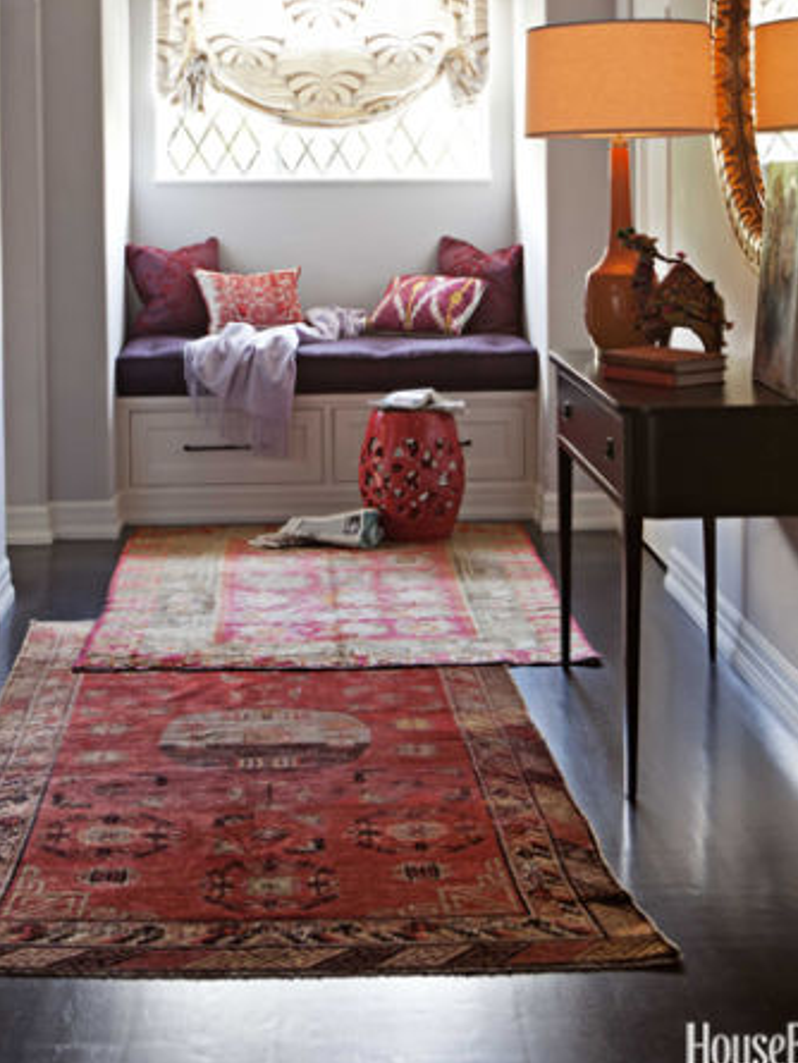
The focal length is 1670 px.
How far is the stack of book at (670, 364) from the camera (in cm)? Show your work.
Edges: (598, 364), (726, 369)
True span ≈ 28.4 cm
Span in pixels = √((726 - 598)² + (369 - 364)²) = 128 px
Depth = focal length · true span / span in pixels = 1670 · 28.4 / 128 = 370.5 cm
